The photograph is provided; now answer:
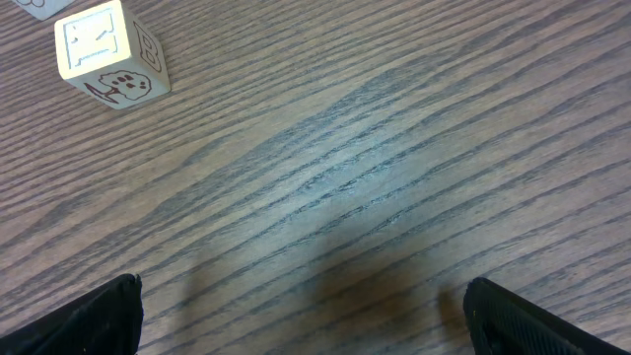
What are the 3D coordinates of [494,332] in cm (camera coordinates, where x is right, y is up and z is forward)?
(4.9, -4.2, 8.5)

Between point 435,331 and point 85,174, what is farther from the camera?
point 85,174

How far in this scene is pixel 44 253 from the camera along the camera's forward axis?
0.476 ft

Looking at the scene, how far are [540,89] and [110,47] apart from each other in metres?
0.178

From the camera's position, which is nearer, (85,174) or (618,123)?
(618,123)

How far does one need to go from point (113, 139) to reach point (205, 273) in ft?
0.262

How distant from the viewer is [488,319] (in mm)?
87

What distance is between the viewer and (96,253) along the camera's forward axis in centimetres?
14.2

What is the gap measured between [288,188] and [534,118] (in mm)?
107

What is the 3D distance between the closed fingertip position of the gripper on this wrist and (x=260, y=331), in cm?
4.7

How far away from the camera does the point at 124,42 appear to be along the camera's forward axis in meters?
0.126

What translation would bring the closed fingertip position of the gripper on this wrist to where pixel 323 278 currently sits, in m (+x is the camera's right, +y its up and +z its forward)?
(0.005, -0.006, 0.034)

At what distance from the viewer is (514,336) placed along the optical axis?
0.255 ft

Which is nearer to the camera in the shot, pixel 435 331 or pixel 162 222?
pixel 435 331

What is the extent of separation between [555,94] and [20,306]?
250 millimetres

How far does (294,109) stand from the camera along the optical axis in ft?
0.477

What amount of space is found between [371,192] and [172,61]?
0.117m

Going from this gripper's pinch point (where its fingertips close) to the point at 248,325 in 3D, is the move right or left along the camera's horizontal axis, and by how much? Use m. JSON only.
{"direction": "left", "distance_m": 0.025}

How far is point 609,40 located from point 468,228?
0.102 m

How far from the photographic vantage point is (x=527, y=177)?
0.127 m

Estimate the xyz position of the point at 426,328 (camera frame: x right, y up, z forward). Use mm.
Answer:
(43, -58, 120)

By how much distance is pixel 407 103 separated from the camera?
140mm

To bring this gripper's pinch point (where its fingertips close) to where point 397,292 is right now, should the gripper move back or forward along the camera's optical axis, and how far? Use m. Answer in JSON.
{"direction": "forward", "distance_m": 0.029}

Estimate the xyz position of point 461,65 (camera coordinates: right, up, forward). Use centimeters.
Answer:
(6.6, 4.9, 14.0)

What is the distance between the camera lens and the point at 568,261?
119mm
